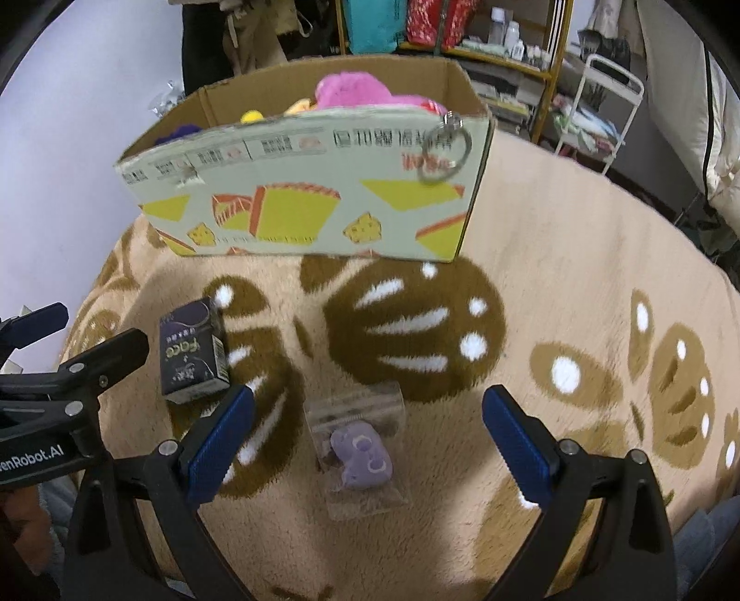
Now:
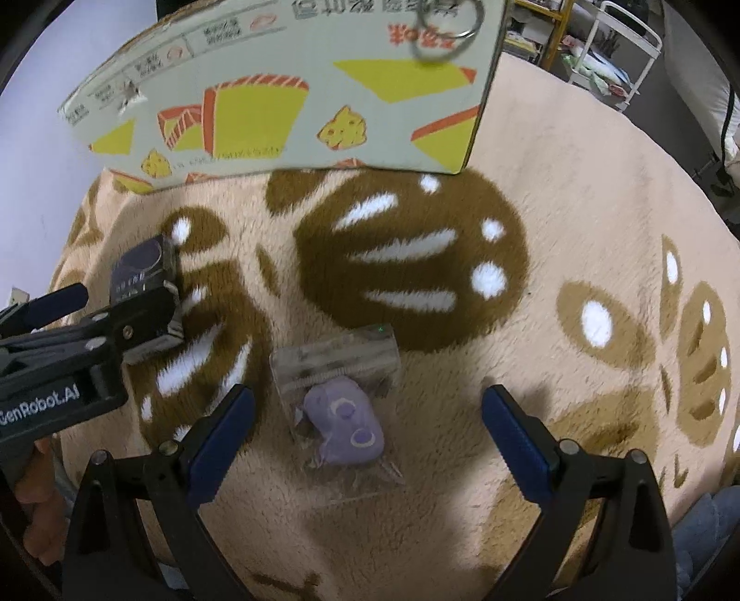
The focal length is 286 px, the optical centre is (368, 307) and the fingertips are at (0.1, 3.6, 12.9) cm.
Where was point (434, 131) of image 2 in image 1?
[433, 231]
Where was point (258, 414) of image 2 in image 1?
[289, 448]
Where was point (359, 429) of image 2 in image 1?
[373, 459]
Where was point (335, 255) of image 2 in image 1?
[355, 327]
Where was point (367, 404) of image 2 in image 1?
[379, 441]
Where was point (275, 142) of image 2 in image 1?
[309, 233]
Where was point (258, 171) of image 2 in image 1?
[292, 253]
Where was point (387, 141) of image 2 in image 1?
[397, 238]
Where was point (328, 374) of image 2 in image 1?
[349, 418]
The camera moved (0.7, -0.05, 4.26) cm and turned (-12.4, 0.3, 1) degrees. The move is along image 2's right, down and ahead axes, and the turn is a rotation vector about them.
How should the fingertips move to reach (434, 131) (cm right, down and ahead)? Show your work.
Same point in image 1: (433, 231)
Lens distortion: too large to triangulate
Depth by eye ≈ 11.3 cm
Right of the camera ≈ 3.1 cm
Down from the camera ≈ -8.3 cm
From the fingertips = (right, down, depth) − fingertips = (3.1, -8.3, 11.3) − (0.1, 3.6, 12.9) = (3.0, -11.9, -1.6) cm
Between the fingers? no
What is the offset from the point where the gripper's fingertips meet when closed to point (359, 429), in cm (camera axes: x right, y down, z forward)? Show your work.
Same point in image 1: (373, 459)
Lens distortion: too large to triangulate
Depth by eye ≈ 11.1 cm
Right of the camera ≈ -0.4 cm
Down from the camera ≈ 5.1 cm
From the fingertips = (right, down, depth) − fingertips = (-0.4, 5.1, 11.1) − (0.1, 3.6, 12.9) = (-0.5, 1.5, -1.8) cm
Between the fingers? yes
